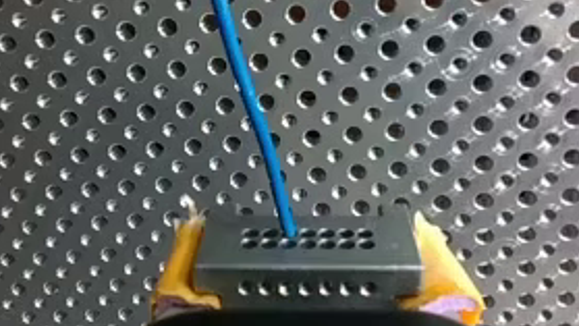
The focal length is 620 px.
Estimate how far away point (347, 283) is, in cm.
11.3
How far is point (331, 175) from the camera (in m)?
0.310
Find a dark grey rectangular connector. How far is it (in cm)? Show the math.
Location: (347, 266)
Edge pixels: (195, 262), (417, 257)
Size in pixels = √((417 - 195)² + (262 - 257)²) = 222 px
True size ≈ 4.0 cm
Distance from the camera = focal length · true size / size in pixels = 620 · 4.0 / 222 = 11.2 cm
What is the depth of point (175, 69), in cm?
30.0
